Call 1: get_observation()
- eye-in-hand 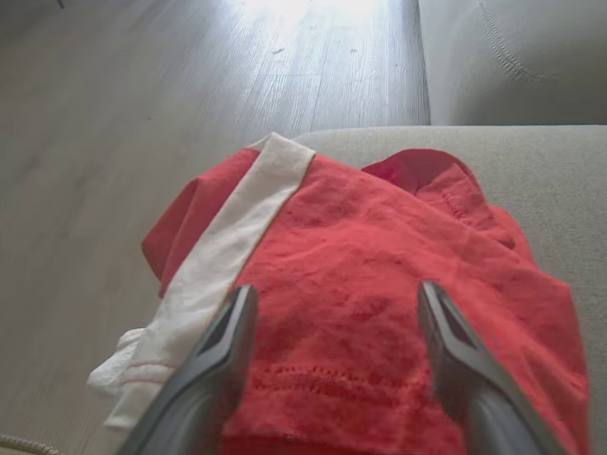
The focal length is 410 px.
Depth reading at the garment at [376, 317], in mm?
Approximately 112 millimetres
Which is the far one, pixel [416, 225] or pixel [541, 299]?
Pixel [416, 225]
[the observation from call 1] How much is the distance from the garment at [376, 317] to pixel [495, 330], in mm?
Approximately 33 millimetres
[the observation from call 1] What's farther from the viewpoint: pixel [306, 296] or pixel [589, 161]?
Pixel [589, 161]
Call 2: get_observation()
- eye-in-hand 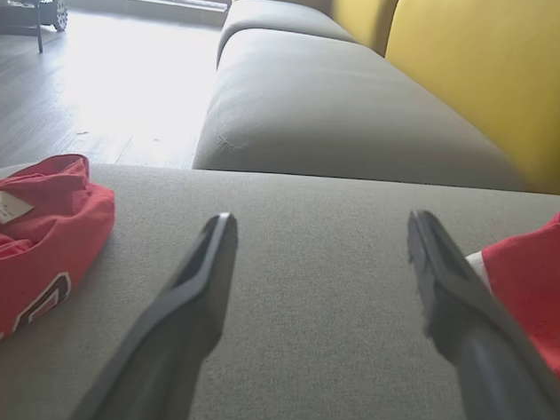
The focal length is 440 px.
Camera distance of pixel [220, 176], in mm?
Approximately 473 millimetres
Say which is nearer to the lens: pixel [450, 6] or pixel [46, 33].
Pixel [450, 6]
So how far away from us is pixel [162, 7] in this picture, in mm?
Approximately 3052 millimetres
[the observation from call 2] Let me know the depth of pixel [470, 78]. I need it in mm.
Approximately 927 millimetres
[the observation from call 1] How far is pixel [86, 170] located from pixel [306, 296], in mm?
Approximately 948 millimetres
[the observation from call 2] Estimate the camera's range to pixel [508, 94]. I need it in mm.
Approximately 794 millimetres
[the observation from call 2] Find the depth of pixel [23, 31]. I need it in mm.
Approximately 2217 millimetres
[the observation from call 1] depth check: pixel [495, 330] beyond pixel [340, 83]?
No
